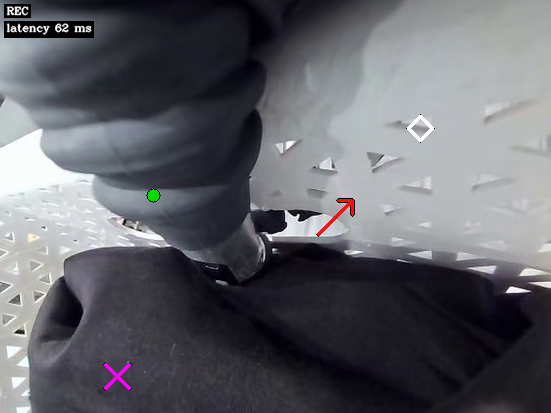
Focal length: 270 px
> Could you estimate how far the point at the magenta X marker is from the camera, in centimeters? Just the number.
8.7
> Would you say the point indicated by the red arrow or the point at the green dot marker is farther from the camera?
point indicated by the red arrow
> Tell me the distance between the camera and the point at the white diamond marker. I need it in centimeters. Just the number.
6.7
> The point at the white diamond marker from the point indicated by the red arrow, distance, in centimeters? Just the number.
2.7
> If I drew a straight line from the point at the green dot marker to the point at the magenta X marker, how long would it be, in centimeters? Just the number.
6.8
